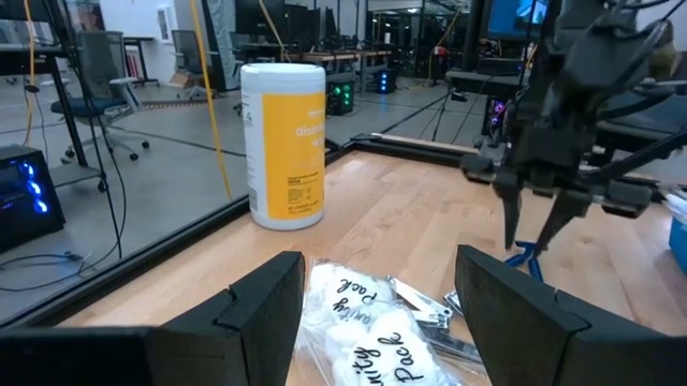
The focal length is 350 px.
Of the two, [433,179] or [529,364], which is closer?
[529,364]

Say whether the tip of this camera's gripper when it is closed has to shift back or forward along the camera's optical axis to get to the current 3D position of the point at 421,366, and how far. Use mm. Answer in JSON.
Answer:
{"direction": "forward", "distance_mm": 129}

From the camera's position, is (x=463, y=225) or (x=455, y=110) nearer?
(x=463, y=225)

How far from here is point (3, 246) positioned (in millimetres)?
1860

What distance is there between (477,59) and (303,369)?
1.22m

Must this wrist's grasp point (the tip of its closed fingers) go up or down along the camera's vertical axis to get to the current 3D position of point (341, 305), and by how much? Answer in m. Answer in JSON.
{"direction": "down", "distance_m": 0.067}

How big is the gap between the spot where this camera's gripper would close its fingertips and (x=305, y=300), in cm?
19.7

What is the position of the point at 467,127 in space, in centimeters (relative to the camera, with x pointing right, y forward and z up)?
(126.6, 363.0, 72.9)

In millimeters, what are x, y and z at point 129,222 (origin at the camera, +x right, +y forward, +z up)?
(-1308, 2077, -156)

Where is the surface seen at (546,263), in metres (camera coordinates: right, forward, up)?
(0.250, 0.431, -0.083)

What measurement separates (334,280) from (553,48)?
33.4cm

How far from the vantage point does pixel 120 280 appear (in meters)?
0.37

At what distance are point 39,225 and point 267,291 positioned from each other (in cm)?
260.7

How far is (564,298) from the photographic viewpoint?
7.1 centimetres

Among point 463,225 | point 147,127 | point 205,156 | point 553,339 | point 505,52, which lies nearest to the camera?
point 553,339

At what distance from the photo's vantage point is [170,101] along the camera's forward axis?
15.832ft

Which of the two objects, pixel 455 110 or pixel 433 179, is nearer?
pixel 433 179

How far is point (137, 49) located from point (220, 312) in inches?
241.11

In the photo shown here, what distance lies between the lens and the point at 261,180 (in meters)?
0.46

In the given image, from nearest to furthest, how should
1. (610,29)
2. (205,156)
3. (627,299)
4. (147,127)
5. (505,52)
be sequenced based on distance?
1. (610,29)
2. (627,299)
3. (505,52)
4. (205,156)
5. (147,127)

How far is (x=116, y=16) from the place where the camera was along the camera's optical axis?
478.8 cm

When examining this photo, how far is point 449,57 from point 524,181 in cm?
496.2

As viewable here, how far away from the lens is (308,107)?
1.370 feet

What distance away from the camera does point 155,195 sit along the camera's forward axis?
241.2cm

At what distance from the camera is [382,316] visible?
264 millimetres

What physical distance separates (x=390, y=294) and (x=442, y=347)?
0.07 m

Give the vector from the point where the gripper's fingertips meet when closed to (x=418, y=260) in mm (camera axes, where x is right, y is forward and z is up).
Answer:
(79, 323, -60)
